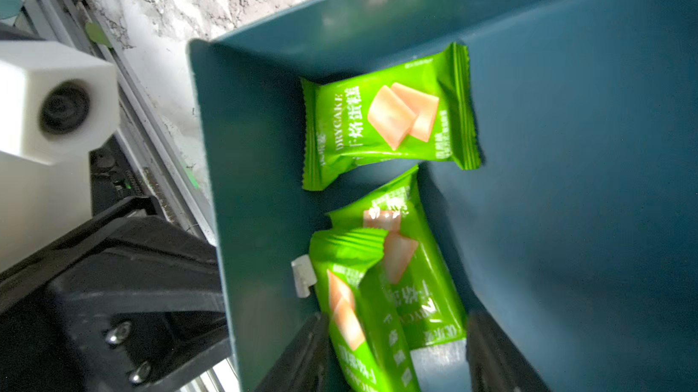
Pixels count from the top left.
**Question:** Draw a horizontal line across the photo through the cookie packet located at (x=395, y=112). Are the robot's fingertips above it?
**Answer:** Nope.

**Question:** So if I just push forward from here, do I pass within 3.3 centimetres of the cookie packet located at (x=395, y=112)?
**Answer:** nope

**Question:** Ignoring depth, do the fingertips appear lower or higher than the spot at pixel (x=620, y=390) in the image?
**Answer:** In the image, the fingertips appear higher than the spot at pixel (x=620, y=390).

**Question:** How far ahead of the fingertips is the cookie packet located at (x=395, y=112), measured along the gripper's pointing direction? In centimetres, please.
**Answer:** The cookie packet located at (x=395, y=112) is 6.5 centimetres ahead.

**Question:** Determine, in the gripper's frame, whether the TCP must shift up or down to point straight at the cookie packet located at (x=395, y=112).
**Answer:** In gripper coordinates, the vertical direction toward the cookie packet located at (x=395, y=112) is up.

